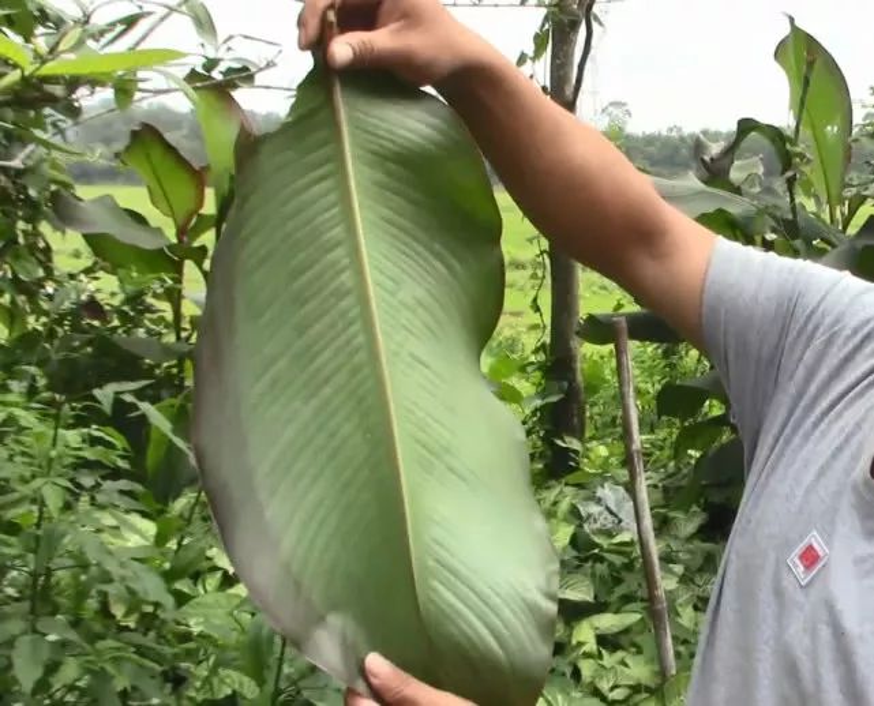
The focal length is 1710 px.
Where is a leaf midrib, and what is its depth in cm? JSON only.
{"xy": [371, 315], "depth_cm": 154.7}
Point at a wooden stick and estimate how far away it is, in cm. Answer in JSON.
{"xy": [641, 500], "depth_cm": 237.5}
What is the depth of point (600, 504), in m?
2.947
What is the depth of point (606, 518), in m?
2.919
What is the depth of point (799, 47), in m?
2.898
